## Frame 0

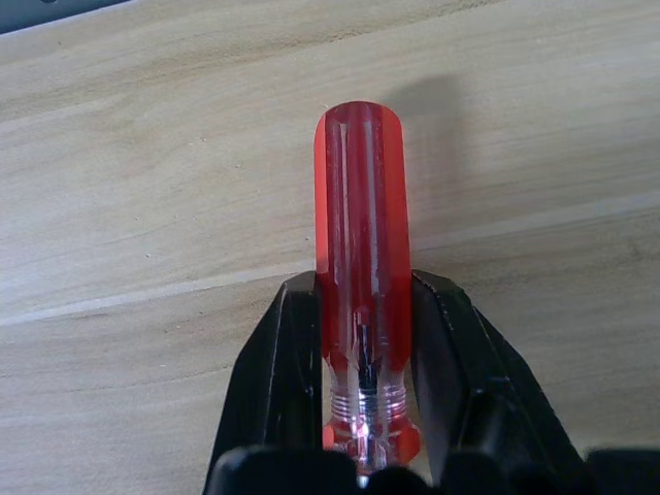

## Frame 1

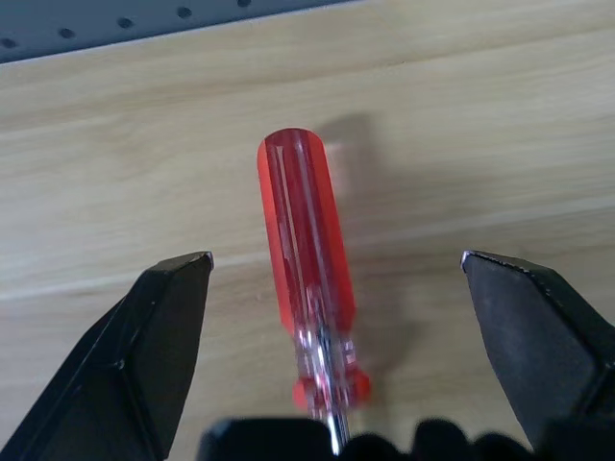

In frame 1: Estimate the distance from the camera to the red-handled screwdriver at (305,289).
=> I'd say 11.4 cm.
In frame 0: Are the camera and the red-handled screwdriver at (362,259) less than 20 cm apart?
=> Yep.
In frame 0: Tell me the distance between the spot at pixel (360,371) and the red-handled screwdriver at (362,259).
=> My estimate is 2.5 cm.
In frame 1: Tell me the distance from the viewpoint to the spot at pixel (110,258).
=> Its depth is about 13.5 cm.
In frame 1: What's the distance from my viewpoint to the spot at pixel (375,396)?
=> The spot at pixel (375,396) sits about 11.6 cm away.
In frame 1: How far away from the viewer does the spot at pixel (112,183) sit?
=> Close to 14.3 cm.
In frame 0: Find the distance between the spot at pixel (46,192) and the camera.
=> Maybe 13.1 cm.
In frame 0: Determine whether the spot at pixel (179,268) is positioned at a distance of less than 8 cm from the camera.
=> Nope.
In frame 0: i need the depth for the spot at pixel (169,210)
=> 12.4 cm, roughly.
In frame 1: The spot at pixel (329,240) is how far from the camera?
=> Somewhere near 11.8 cm.
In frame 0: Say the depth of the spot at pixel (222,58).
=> 12.8 cm from the camera.
